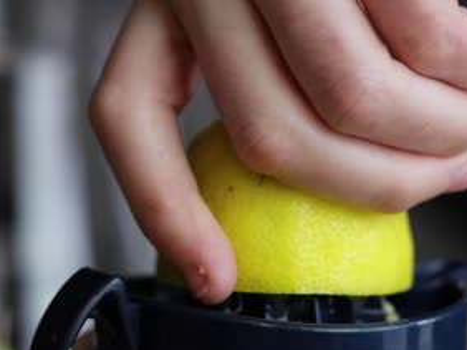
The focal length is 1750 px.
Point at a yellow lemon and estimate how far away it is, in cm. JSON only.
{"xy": [298, 231], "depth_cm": 42.4}
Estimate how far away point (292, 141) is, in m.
0.408
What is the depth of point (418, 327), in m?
0.424
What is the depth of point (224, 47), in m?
0.412
